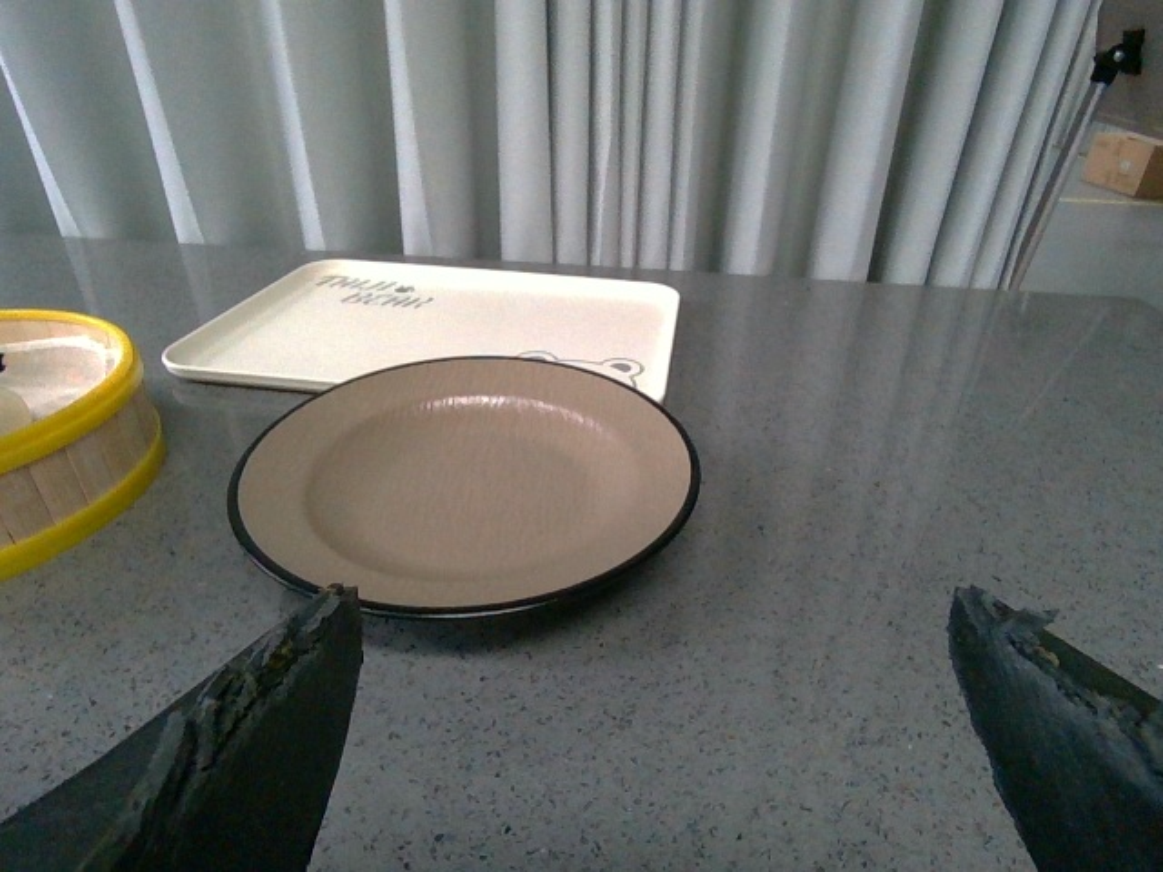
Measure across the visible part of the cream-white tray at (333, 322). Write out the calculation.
Real size ≈ 38.5 cm
Edge pixels: (208, 322), (673, 333)
Size in the image = √((673 − 208)² + (333 − 322)²) = 465 px
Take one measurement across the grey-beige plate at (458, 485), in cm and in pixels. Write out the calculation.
Real size ≈ 21.2 cm
Edge pixels: (231, 487), (698, 487)
Size in the image = 698 − 231 = 467 px
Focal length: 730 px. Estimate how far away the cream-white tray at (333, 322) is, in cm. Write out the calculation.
Depth = focal length × real size / size in the image = 730 × 38.5 / 465 = 60.4 cm
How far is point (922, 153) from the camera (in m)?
0.698
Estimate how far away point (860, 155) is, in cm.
70.1
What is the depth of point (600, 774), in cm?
25.7
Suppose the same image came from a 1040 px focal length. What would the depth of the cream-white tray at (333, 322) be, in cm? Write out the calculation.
Depth = focal length × real size / size in the image = 1040 × 38.5 / 465 = 86.1 cm
